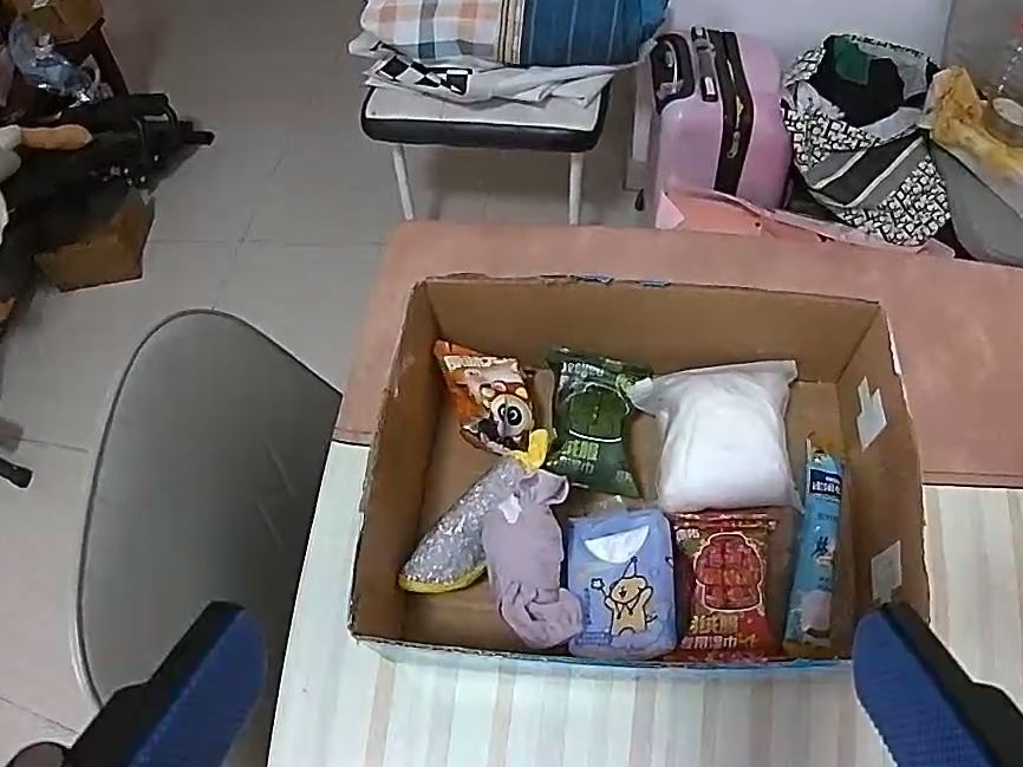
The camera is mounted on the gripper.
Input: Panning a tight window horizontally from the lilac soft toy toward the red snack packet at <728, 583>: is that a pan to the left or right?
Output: right
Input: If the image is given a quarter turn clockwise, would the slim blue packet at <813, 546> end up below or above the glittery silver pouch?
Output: below
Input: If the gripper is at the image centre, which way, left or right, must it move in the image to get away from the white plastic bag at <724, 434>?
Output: left
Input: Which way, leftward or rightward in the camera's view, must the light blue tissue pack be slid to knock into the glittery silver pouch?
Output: leftward
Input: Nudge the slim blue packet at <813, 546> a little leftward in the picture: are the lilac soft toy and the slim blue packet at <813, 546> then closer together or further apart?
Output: closer together
